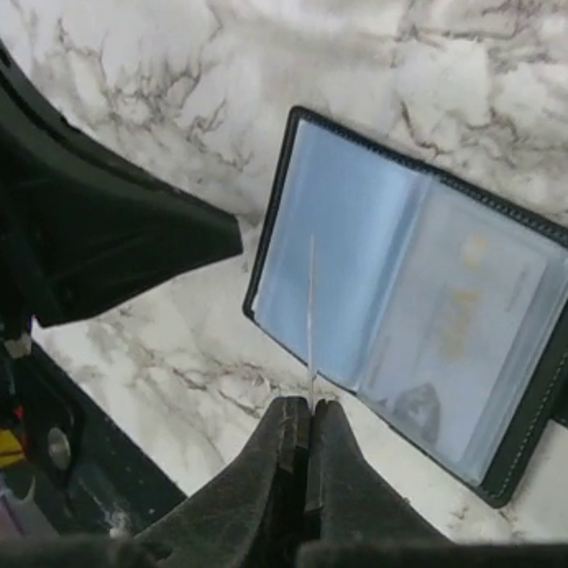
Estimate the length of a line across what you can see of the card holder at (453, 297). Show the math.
Actual size ≈ 9.9 cm
Edge pixels: (434, 459), (546, 219)
Size in the image = √((546 - 434)² + (459 - 219)²) = 265 px
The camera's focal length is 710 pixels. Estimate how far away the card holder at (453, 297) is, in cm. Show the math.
Depth = focal length × actual size / size in the image = 710 × 9.9 / 265 = 26.5 cm
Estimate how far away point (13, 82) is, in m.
0.24
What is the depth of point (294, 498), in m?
0.09
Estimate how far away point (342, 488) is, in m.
0.09
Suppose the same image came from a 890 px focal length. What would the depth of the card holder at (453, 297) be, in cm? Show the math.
Depth = focal length × actual size / size in the image = 890 × 9.9 / 265 = 33.2 cm
